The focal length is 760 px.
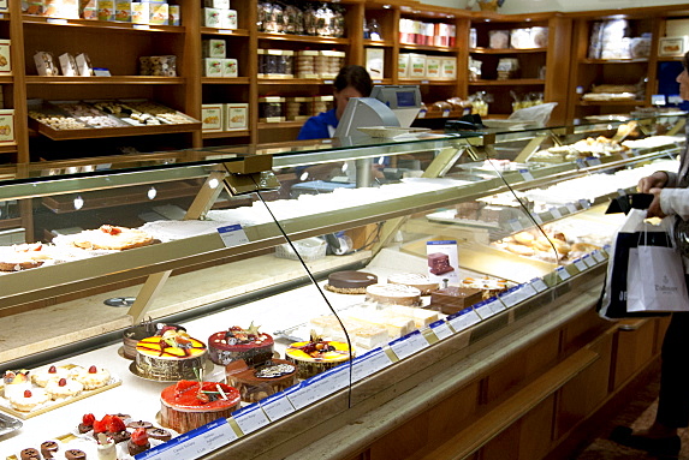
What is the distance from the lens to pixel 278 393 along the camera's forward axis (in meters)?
2.08

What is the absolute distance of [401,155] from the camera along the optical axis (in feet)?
11.0

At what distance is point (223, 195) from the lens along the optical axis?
2287 mm

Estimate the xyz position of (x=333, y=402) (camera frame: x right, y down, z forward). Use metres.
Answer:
(-0.03, 0.48, 2.16)

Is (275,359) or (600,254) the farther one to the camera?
(600,254)

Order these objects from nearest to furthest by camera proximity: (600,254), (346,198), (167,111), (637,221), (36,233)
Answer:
(36,233), (346,198), (637,221), (600,254), (167,111)

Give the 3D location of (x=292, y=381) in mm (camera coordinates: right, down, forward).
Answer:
(-152, 437, 2208)

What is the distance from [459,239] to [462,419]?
1025 mm

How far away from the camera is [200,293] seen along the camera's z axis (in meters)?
2.80

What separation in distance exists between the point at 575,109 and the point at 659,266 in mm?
5636

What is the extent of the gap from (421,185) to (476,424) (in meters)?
1.00

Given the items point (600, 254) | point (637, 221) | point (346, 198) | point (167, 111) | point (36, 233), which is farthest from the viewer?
point (167, 111)

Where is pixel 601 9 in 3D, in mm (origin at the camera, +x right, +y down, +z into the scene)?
(2792, -2425, 8652)

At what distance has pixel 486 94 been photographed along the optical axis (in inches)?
372

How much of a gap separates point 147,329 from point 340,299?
80cm

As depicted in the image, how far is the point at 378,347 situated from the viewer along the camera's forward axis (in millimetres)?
2456

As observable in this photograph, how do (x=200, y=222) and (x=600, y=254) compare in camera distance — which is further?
(x=600, y=254)

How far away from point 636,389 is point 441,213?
1.92 meters

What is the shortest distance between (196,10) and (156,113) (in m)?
0.83

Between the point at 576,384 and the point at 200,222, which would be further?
the point at 576,384

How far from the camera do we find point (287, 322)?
108 inches

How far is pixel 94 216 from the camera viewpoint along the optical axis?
2.03 m

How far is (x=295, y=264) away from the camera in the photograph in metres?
3.18
